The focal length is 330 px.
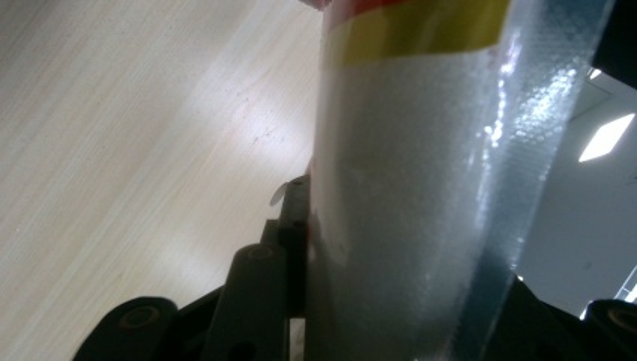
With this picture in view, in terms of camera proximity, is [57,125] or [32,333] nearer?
[57,125]

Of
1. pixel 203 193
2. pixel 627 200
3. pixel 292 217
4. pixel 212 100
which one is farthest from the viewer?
pixel 627 200

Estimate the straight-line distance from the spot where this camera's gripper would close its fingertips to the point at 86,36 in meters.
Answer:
0.14

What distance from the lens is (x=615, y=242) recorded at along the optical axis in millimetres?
2619

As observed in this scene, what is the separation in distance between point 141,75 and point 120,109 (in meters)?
0.02

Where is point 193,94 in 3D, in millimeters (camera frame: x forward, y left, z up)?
(233, 89, 62)

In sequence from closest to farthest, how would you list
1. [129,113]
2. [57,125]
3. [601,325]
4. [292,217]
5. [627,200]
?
1. [601,325]
2. [292,217]
3. [57,125]
4. [129,113]
5. [627,200]

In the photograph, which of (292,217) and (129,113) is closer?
(292,217)

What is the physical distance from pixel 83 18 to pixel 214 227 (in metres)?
0.28

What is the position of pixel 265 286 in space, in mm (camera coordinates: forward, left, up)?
(64, 10, -21)

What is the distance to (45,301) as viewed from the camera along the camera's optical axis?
224 mm

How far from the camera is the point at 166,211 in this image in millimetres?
285

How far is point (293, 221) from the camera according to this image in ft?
0.30

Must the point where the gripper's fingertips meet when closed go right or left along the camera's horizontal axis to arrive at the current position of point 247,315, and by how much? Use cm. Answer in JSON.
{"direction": "left", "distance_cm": 2.1}

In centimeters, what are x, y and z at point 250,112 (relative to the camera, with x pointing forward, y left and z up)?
(31.6, 6.5, 6.6)

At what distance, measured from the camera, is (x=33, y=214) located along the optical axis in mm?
179

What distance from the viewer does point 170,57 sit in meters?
0.20

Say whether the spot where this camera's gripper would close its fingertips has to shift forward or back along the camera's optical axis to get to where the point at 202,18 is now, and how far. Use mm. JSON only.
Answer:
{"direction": "forward", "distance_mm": 91}

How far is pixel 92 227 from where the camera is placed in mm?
221

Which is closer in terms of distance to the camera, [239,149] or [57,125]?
[57,125]

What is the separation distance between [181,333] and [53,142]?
0.16m

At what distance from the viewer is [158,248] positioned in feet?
1.01

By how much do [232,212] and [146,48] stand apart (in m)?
0.26

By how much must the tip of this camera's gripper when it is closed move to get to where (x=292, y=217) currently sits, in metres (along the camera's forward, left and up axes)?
(-0.020, 0.016, -0.004)

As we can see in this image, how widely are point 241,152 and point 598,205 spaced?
3287mm

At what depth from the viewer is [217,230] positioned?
0.40 metres

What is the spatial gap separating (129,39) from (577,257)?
347.9cm
